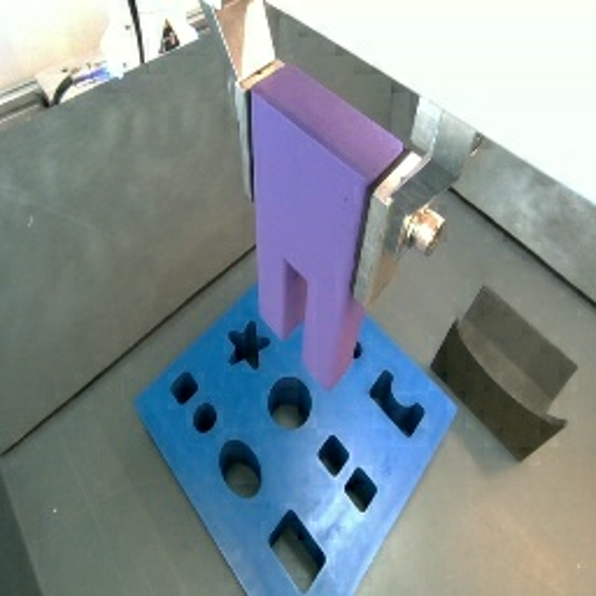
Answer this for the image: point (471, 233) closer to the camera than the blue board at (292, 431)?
no

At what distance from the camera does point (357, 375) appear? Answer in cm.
roughly 37.5 cm

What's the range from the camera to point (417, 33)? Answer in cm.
roughly 7.1 cm

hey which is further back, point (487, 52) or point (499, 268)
point (499, 268)

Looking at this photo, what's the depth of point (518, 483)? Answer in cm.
roughly 38.0 cm

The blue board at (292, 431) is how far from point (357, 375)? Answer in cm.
roughly 8.1 cm

